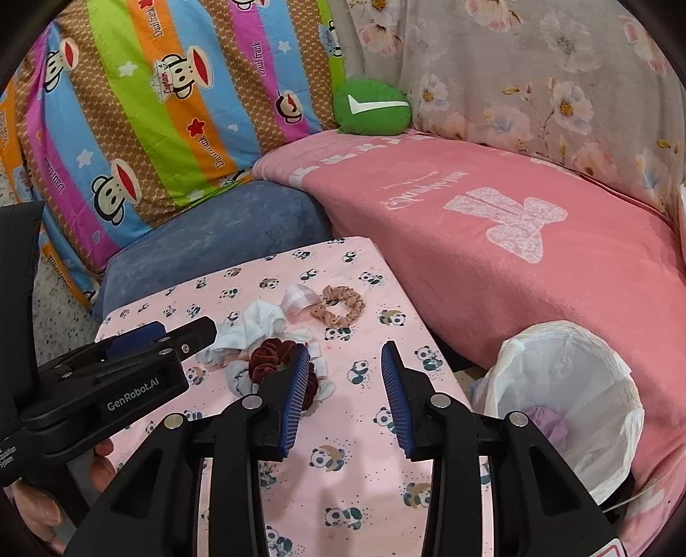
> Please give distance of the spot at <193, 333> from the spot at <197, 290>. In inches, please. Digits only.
14.8
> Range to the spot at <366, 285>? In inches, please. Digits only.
15.9
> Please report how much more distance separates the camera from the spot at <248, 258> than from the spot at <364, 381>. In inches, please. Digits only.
15.3
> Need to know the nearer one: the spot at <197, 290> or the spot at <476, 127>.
spot at <197, 290>
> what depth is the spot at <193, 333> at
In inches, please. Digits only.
5.3
